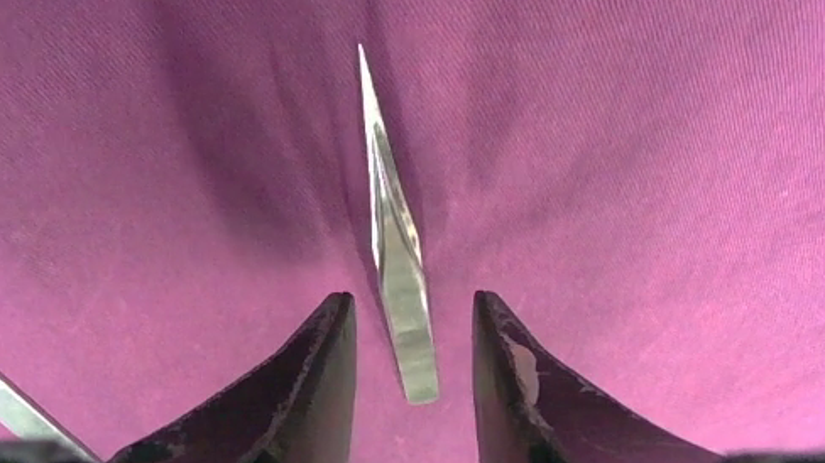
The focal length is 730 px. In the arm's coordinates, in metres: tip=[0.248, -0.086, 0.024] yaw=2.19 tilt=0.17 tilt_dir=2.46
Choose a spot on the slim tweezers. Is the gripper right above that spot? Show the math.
Slim tweezers: at (394, 228)
Spot straight below the gripper: (402, 262)
Gap right in the picture ≈ -0.002 m
Gap up in the picture ≈ 0.013 m
Picture right, in the arm's axes = (cos(yaw), sin(yaw)) = (cos(2.19), sin(2.19)) = (-0.580, 0.814)
Picture up, in the arm's axes = (-sin(yaw), cos(yaw)) = (-0.814, -0.580)
Move = gap right × picture right + gap up × picture up = -0.002 × (-0.580, 0.814) + 0.013 × (-0.814, -0.580) = (-0.009, -0.009) m
Goal = tip + move = (0.248, -0.086) + (-0.009, -0.009) = (0.239, -0.095) m
Length of the move = √((-0.009)² + (-0.009)²) = 0.013 m
Lined up (within 0.02 m)? 0.013 < 0.02, so yes
